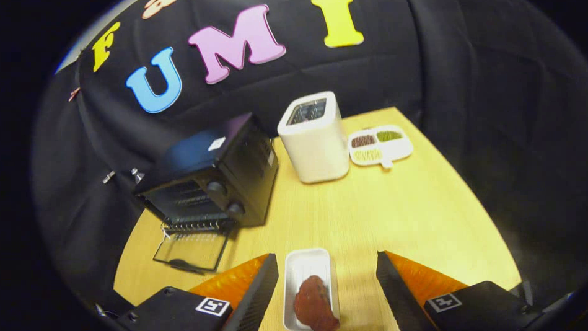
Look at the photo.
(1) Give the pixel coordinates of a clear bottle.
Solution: No clear bottle in view
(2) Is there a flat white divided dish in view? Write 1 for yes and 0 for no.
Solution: 1
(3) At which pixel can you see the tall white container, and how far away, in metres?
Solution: (315, 140), 0.391 metres
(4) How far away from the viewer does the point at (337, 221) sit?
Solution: 0.351 metres
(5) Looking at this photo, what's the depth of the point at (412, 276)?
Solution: 0.085 metres
